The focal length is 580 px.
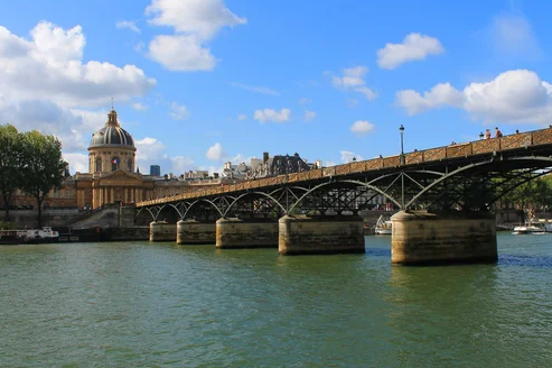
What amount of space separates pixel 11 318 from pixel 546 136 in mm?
24339

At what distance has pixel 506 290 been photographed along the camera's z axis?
85.7 ft

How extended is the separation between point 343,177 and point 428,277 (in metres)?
14.7

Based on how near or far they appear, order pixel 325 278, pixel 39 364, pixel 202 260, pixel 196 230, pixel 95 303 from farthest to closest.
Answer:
pixel 196 230 > pixel 202 260 > pixel 325 278 > pixel 95 303 > pixel 39 364

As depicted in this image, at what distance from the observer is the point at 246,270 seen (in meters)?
37.9

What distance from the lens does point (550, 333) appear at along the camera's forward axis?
17630 mm

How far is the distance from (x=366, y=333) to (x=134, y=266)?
2841cm

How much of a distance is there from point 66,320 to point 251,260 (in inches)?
996

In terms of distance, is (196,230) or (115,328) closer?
(115,328)

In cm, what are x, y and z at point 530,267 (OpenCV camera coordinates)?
(1570, 516, 3586)

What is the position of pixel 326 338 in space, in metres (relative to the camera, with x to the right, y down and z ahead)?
(1.55, 4.74, 17.68)

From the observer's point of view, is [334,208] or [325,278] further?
[334,208]

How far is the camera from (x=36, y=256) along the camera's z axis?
53761mm

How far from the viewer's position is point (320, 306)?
75.7 ft

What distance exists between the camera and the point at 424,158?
35.2 metres

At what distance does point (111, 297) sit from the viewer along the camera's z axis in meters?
26.8

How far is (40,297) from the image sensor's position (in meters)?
26.7

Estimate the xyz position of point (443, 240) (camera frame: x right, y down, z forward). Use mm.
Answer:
(10583, 3572, 36482)

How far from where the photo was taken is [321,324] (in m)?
19.6

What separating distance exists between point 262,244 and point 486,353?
156 ft

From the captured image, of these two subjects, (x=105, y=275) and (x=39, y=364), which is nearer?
(x=39, y=364)

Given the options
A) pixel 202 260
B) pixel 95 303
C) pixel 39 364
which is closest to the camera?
pixel 39 364

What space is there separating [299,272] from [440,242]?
907 cm
